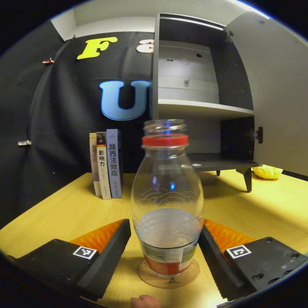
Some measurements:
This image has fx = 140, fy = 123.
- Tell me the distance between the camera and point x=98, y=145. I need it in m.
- Estimated at 0.397 meters.
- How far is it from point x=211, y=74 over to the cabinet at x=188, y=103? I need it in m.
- Best guess: 0.488 meters.
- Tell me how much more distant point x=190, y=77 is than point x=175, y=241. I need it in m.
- 0.501 meters behind.
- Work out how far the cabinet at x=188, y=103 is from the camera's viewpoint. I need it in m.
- 0.339 meters from the camera.
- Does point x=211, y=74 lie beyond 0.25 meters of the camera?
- Yes.
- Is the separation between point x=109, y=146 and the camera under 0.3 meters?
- No.
